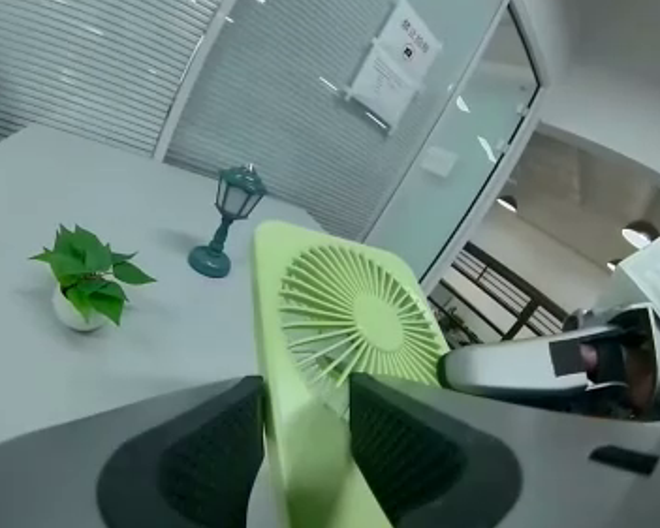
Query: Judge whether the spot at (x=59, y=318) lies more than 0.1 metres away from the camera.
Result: Yes.
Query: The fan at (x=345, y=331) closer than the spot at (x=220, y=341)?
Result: Yes.
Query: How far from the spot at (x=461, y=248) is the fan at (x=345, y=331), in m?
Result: Around 2.410 metres.
